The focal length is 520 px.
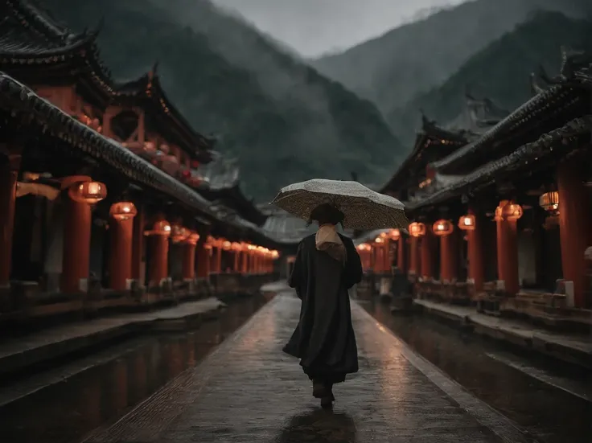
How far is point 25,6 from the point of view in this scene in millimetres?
17625

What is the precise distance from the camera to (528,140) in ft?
50.4

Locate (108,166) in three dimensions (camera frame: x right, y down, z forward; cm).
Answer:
(-426, -124, 1173)

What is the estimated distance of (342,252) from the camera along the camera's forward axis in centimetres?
552

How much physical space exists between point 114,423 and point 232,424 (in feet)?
3.82

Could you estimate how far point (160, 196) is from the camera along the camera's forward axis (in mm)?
16203

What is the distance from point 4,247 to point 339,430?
22.8 feet

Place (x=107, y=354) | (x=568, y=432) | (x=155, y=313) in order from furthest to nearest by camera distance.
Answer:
(x=155, y=313) > (x=107, y=354) > (x=568, y=432)

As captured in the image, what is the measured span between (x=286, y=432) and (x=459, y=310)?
37.7 ft

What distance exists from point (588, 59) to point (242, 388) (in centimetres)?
1021

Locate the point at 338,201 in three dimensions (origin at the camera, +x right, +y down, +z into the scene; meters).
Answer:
(0.50, -0.24, 6.11)

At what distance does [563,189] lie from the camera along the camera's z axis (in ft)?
33.5

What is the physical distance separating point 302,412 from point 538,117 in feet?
36.3

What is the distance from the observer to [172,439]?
4465 mm

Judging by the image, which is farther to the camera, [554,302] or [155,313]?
[155,313]

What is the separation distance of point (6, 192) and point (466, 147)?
1609 cm

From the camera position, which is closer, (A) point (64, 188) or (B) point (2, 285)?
(B) point (2, 285)

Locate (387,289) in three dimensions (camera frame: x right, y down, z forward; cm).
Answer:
(435, 322, 2466)

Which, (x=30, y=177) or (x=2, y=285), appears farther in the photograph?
(x=30, y=177)

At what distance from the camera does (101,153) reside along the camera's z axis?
33.6 feet

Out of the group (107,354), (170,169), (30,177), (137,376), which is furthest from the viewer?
(170,169)

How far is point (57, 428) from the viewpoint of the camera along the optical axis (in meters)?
5.01

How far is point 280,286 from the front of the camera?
4906 cm
